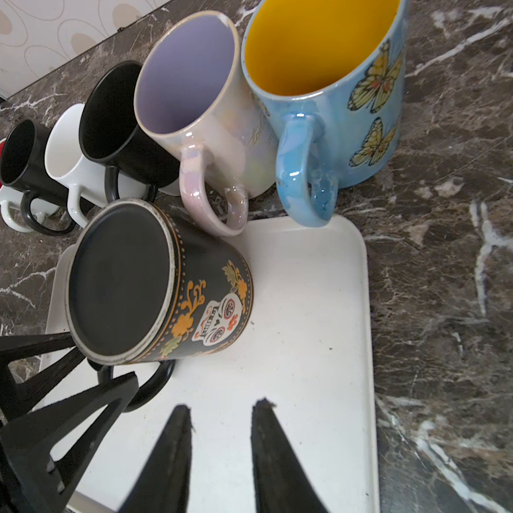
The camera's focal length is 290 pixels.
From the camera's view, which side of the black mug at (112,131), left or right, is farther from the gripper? left
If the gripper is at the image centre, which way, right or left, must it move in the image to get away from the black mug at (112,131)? right
